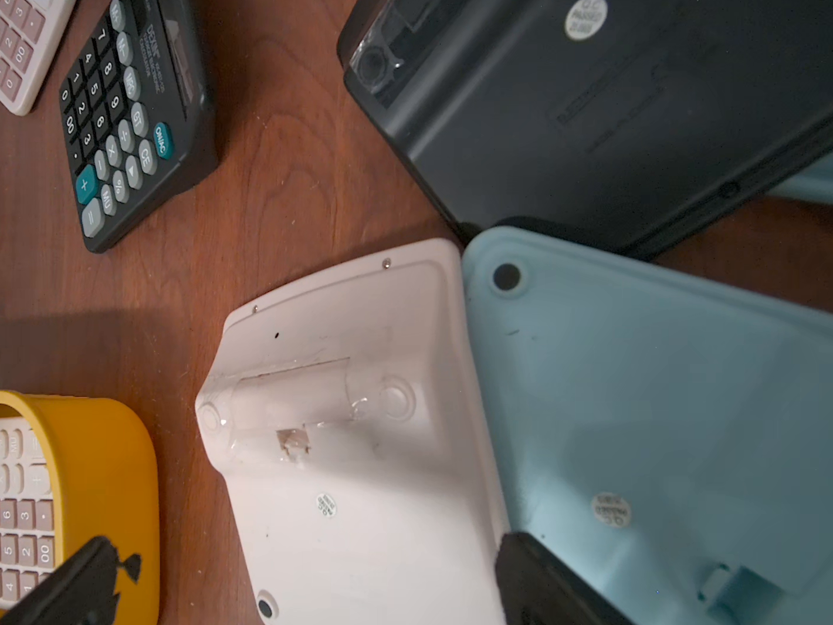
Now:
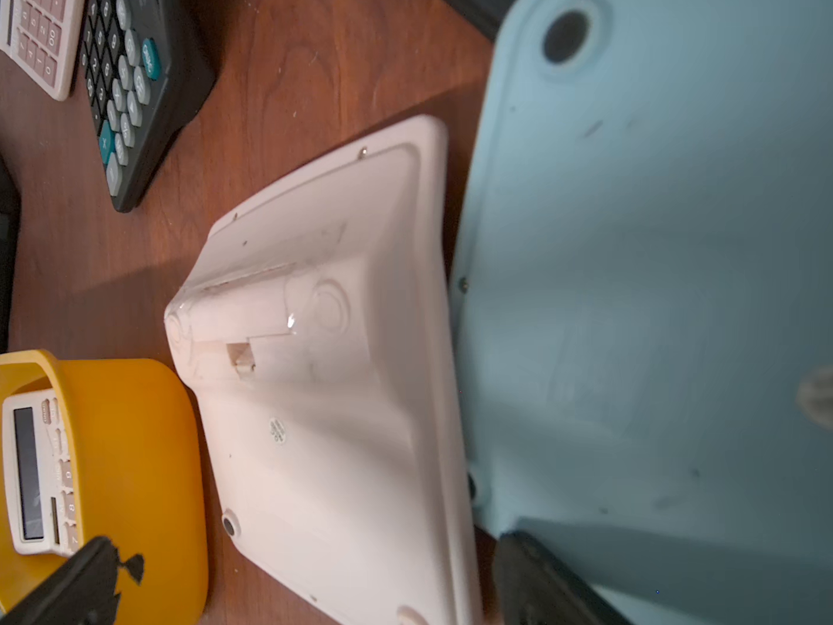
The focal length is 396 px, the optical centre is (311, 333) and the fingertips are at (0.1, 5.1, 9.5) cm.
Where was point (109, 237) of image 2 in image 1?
[67, 268]
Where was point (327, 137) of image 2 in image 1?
[320, 250]
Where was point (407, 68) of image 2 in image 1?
[392, 223]
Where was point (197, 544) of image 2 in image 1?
[154, 575]
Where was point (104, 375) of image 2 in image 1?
[76, 416]
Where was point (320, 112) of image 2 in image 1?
[316, 229]
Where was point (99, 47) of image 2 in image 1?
[92, 96]
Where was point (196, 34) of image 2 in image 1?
[213, 133]
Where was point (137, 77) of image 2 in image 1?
[144, 148]
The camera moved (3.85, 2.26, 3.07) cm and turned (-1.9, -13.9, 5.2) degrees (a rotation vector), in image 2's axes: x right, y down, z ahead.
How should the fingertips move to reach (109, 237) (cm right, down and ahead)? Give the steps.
Match in image 1: (67, 268)
Lens distortion: small
Corrected for the turn = (67, 268) rotated by (1.9, 13.9, -5.2) degrees = (179, 278)
Parallax in x = 179 - 109 = 70 px
Pixels from centre = 179 - 311 = -132 px
Depth = (focal length · move right - pixels from centre · move ahead) / parallax = (396 · 3.85 - (-132) · 3.07) / 70 = (1524.6 - (-405.24)) / 70 = 1929.84 / 70 = 27.6 cm
Right of the camera ≈ -14.1 cm
Down from the camera ≈ -6.2 cm
From the fingertips = (right, down, depth) - fingertips = (-14.1, -6.2, 27.6) - (0.1, 5.1, 9.5) = (-14.2, -11.3, 18.1) cm
Between the fingers? no
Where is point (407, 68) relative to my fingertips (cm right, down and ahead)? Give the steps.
Match in image 1: (392, 223)
Lens distortion: small
Corrected for the turn = (392, 223) rotated by (1.9, 13.9, -5.2) degrees = (489, 187)
Parallax in y = 187 - 68 = 119 px
Pixels from centre = 187 - 333 = -146 px
Depth = (focal length · move down - pixels from centre · move ahead) / parallax = (396 · 2.26 - (-146) · 3.07) / 119 = (894.96 - (-448.22)) / 119 = 1343.18 / 119 = 11.3 cm
Right of the camera ≈ 2.8 cm
Down from the camera ≈ -7.1 cm
From the fingertips = (right, down, depth) - fingertips = (2.8, -7.1, 11.3) - (0.1, 5.1, 9.5) = (2.7, -12.2, 1.8) cm
Between the fingers? no
